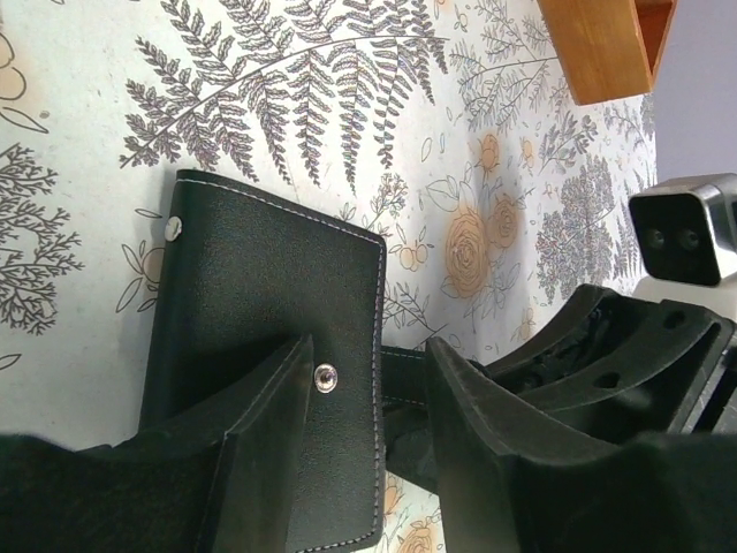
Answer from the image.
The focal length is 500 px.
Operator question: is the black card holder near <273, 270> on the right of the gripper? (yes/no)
No
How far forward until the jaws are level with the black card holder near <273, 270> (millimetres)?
14 millimetres
